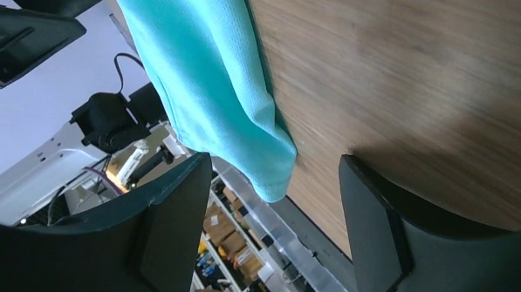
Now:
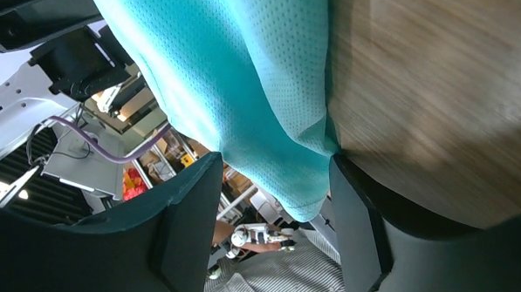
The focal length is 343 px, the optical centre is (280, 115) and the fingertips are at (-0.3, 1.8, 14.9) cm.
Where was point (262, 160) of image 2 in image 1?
[236, 144]
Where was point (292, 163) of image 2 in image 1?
[259, 149]
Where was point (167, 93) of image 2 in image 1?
[177, 111]
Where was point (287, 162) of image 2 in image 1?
[255, 148]
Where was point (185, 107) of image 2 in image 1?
[188, 119]
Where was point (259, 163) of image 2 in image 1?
[234, 146]
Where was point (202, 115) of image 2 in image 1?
[199, 119]
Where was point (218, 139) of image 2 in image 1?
[210, 135]
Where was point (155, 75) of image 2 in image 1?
[168, 94]
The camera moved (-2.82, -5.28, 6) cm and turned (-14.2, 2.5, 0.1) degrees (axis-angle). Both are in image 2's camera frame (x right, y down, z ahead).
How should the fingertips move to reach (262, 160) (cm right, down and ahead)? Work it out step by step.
Same point in image 1: (236, 144)
Lens distortion: small
Corrected for the turn = (236, 144) rotated by (14.2, -2.5, -0.1) degrees = (220, 58)
Disparity in y = 58 - 160 = -102 px
Pixels from centre = 58 - 115 = -57 px
Depth = (focal length × move down - pixels from centre × move ahead) / disparity = (343 × (-5.28) - (-57) × 6) / (-102) = (-1811.04 - (-342)) / (-102) = -1469.04 / (-102) = 14.4 cm
Right of the camera = (x - centre x) × depth / focal length = (262 - 280) × 14.4 / 343 = -0.8 cm
Down from the camera = (y - centre y) × depth / focal length = (160 - 115) × 14.4 / 343 = 1.9 cm
From the fingertips = (right, down, depth) - fingertips = (-0.8, 1.9, 14.4) - (-0.3, 1.8, 14.9) = (-0.5, 0.1, -0.5) cm
If I closed now, would that point be between the fingertips? yes
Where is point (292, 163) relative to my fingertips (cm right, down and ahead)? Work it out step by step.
Same point in image 1: (259, 149)
Lens distortion: small
Corrected for the turn = (259, 149) rotated by (14.2, -2.5, -0.1) degrees = (244, 64)
Disparity in y = 64 - 163 = -99 px
Pixels from centre = 64 - 115 = -51 px
Depth = (focal length × move down - pixels from centre × move ahead) / disparity = (343 × (-5.28) - (-51) × 6) / (-99) = (-1811.04 - (-306)) / (-99) = -1505.04 / (-99) = 15.2 cm
Right of the camera = (x - centre x) × depth / focal length = (292 - 280) × 15.2 / 343 = 0.5 cm
Down from the camera = (y - centre y) × depth / focal length = (163 - 115) × 15.2 / 343 = 2.1 cm
From the fingertips = (right, down, depth) - fingertips = (0.5, 2.1, 15.2) - (-0.3, 1.8, 14.9) = (0.8, 0.3, 0.3) cm
If I closed now, would that point be between the fingertips? yes
